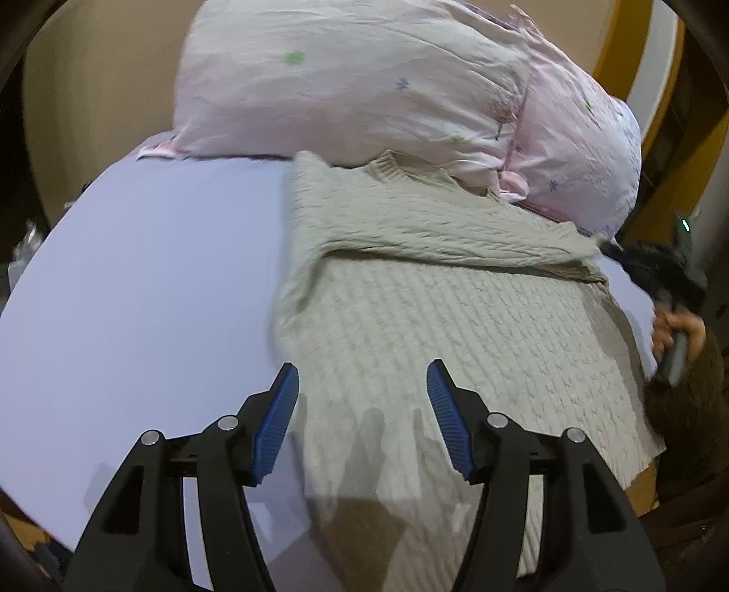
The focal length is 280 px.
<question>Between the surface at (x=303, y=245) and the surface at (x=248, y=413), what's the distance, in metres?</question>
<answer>0.142 m</answer>
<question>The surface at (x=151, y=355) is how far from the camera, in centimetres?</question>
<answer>13.8 cm</answer>
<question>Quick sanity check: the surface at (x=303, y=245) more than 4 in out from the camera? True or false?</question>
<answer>true</answer>
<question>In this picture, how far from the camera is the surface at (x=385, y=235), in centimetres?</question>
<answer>22.7 cm</answer>
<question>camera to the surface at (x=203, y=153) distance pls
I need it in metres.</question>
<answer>0.320 m</answer>
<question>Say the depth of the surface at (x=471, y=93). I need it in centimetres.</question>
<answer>29.7 cm</answer>
